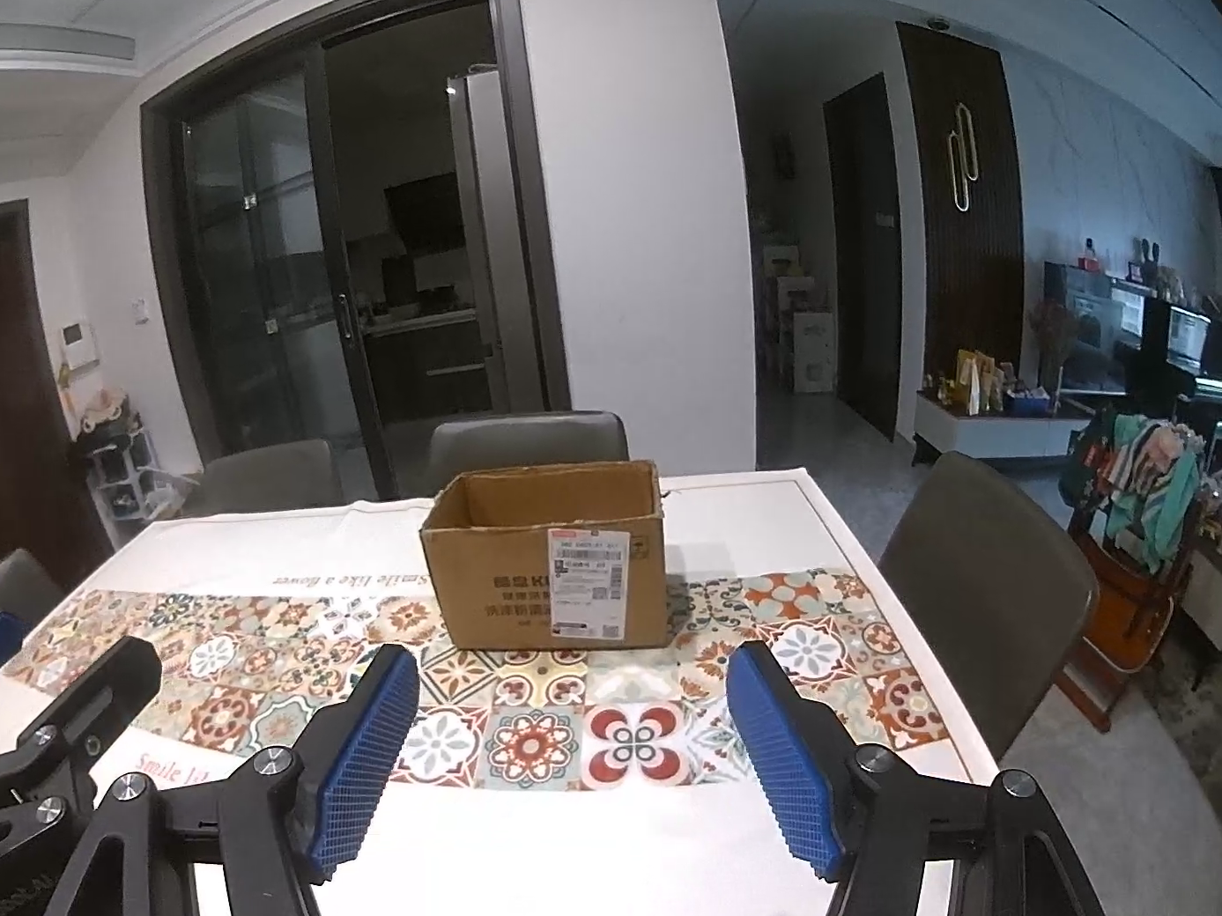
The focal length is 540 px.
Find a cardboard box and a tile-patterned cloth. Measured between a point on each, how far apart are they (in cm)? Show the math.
Cardboard box: pixel (536, 557), depth ≈ 49.9 cm
Tile-patterned cloth: pixel (247, 668), depth ≈ 56.2 cm
Difference in the image plane ≈ 39.6 cm
Depth difference = 56.2 - 49.9 = 6.3 cm
Total distance = √(difference in the image plane² + depth difference²) = √(39.6² + 6.3²) = 40.1 cm
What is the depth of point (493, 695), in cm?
50.5
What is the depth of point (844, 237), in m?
2.859
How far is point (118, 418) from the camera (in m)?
1.673
